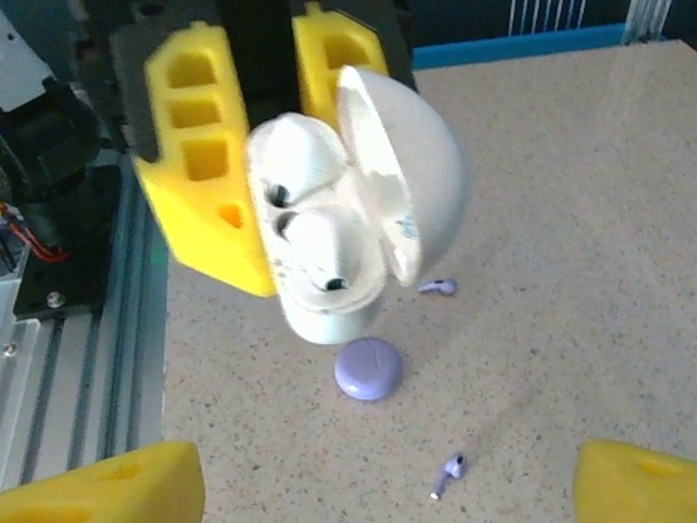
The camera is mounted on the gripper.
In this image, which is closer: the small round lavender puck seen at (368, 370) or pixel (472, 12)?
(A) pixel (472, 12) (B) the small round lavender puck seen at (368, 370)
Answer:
(B) the small round lavender puck seen at (368, 370)
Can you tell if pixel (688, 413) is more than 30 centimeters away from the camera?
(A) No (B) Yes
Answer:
(B) Yes
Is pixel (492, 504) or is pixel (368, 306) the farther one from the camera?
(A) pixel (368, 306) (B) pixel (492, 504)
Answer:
(B) pixel (492, 504)
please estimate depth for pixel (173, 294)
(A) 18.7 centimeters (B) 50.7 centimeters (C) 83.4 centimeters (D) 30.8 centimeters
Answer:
(B) 50.7 centimeters
